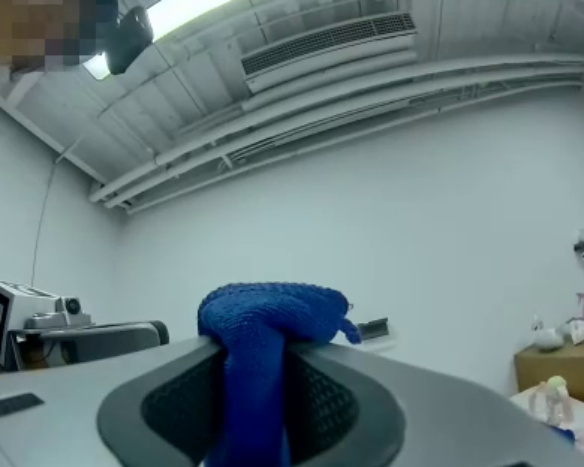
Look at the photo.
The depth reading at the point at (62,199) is 1.5 m.
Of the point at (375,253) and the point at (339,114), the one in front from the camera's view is the point at (375,253).
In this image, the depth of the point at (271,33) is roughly 1.3 m.
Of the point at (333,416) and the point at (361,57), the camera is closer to the point at (333,416).
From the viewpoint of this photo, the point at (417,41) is 1.4 m away.
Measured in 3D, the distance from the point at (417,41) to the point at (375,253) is 1.8 m.
